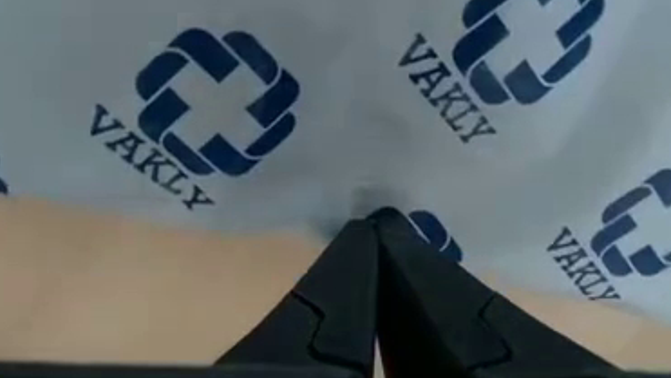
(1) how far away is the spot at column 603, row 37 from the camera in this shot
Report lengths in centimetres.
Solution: 10.8
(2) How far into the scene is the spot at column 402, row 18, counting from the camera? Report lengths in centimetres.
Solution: 9.6
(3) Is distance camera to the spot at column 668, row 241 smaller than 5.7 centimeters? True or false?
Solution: False
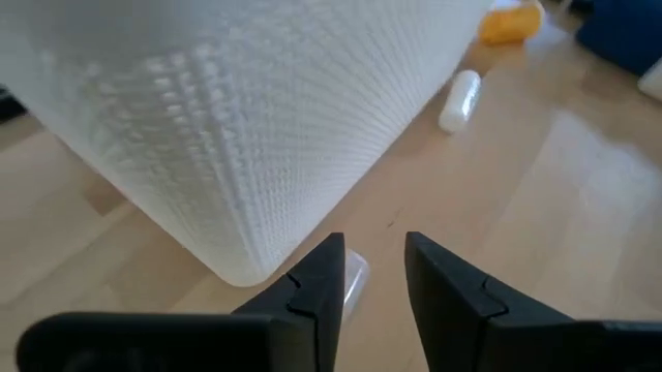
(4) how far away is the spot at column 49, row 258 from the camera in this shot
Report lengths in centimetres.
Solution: 22.6
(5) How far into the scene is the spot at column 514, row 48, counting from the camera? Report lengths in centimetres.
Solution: 43.6
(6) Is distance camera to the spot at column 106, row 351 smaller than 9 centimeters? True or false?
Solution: True
